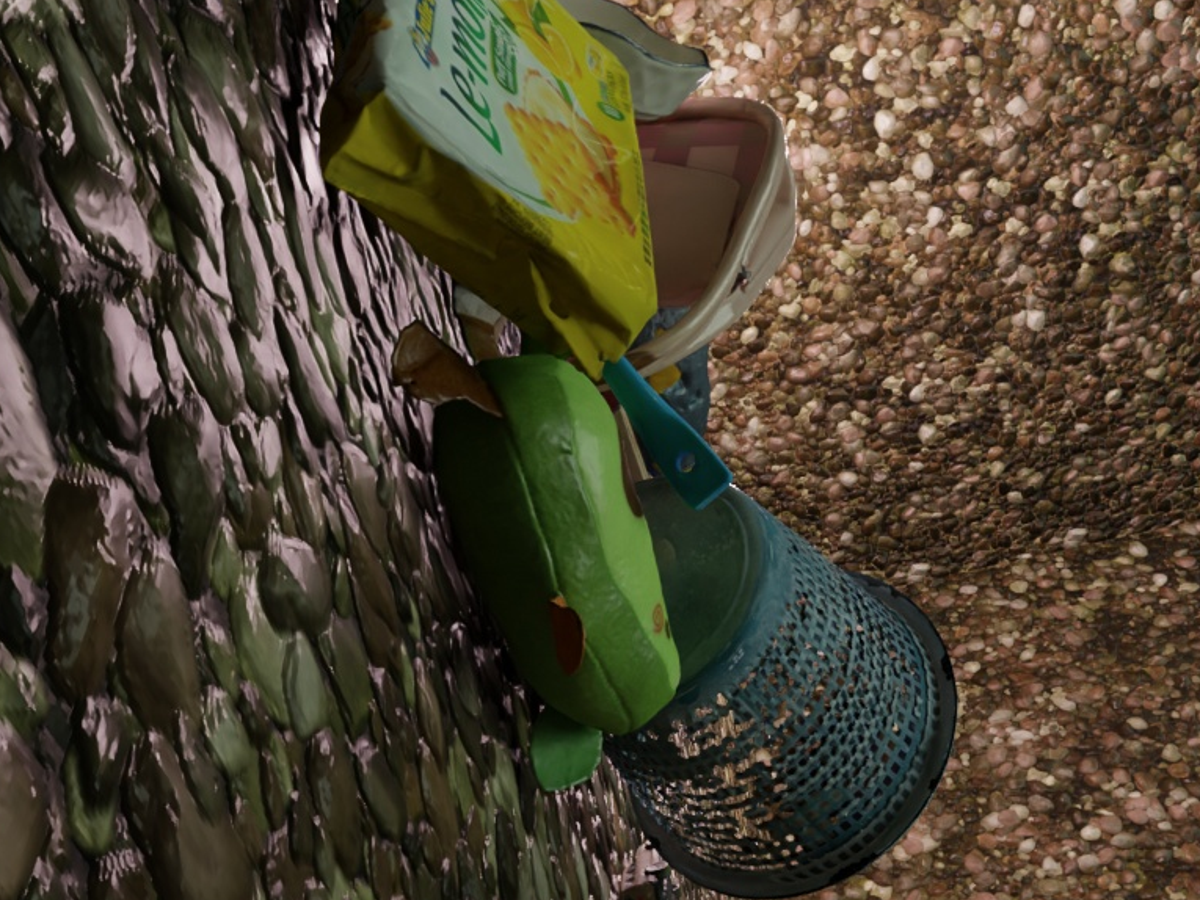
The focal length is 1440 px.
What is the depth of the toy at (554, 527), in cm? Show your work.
Endpoints: (415, 323), (580, 783)
Physical span ≈ 22.7 cm
Apparent span = √((580 - 415)² + (783 - 323)²) = 489 px
Depth = focal length · physical span / apparent span = 1440 · 22.7 / 489 = 66.8 cm
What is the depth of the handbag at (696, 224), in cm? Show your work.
Endpoints: (480, 358), (757, 101)
Physical span ≈ 22.5 cm
Apparent span = √((757 - 480)² + (358 - 101)²) = 378 px
Depth = focal length · physical span / apparent span = 1440 · 22.5 / 378 = 85.7 cm
